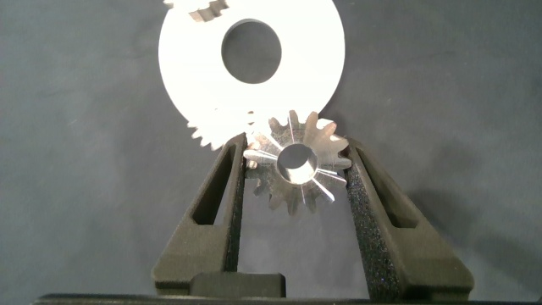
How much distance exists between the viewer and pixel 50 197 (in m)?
0.232

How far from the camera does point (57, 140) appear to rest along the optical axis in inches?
8.97

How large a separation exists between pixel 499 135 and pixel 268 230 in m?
0.197

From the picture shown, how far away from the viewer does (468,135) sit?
214 millimetres

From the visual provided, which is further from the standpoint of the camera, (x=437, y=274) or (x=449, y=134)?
(x=449, y=134)

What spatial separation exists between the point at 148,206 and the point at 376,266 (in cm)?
19.9

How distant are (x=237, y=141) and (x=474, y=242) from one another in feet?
0.731

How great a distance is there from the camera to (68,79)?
223 millimetres

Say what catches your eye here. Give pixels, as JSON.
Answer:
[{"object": "smaller gear", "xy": [295, 163]}]

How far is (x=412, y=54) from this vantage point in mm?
211

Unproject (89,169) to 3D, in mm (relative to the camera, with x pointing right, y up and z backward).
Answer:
(-152, -15, -229)

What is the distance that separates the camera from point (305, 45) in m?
0.208

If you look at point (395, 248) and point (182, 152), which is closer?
point (395, 248)

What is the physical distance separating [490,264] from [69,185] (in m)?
0.355

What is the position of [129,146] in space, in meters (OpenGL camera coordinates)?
(-0.117, 0.004, -0.225)

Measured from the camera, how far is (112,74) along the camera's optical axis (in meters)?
0.221

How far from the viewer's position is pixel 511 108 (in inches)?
8.30
